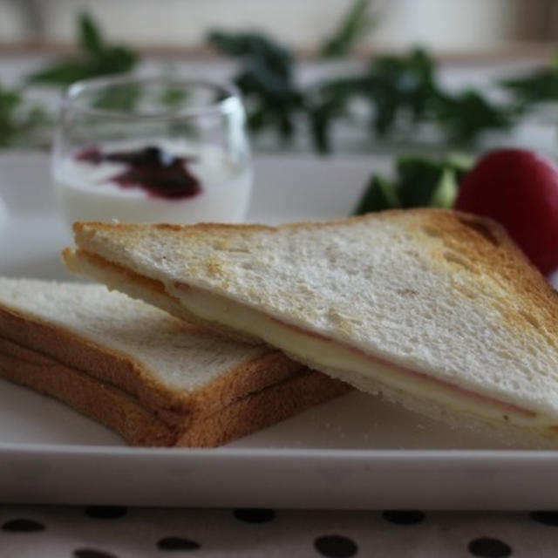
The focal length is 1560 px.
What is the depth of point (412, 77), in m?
0.726
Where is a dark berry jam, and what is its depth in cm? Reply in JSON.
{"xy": [149, 171], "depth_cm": 56.0}
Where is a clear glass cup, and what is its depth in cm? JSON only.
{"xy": [151, 151], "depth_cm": 55.8}
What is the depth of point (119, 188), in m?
0.558
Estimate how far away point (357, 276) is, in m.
0.471
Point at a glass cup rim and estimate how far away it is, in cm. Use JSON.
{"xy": [152, 79], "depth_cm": 61.7}
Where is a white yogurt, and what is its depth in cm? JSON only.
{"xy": [141, 206], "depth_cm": 55.3}
